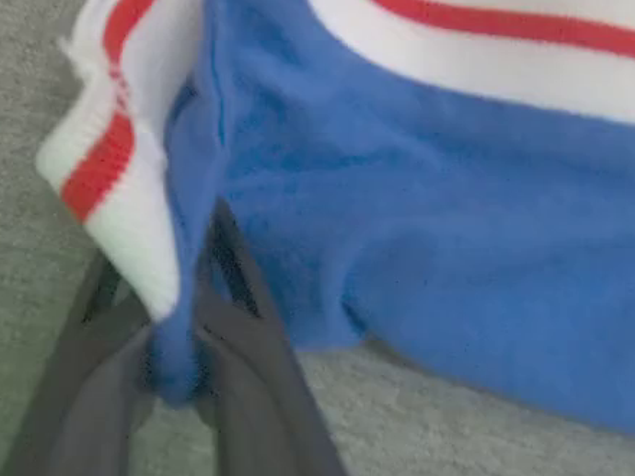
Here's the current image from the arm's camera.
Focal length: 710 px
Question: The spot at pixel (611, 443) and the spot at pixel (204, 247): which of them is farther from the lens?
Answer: the spot at pixel (611, 443)

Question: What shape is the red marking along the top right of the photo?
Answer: A long, thin stripe

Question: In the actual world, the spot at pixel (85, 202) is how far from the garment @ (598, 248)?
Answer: 8.1 centimeters

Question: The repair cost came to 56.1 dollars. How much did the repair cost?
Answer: The repair cost 56.1 dollars.

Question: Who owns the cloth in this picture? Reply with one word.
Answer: Unknown

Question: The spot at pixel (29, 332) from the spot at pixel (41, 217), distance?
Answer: 1.7 centimeters

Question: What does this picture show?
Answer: A gripper's dark fingers are pinching a piece of blue fabric with a red-and-white striped band, which lies on a greyish surface.

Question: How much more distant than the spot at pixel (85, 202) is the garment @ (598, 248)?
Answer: 4.3 centimeters

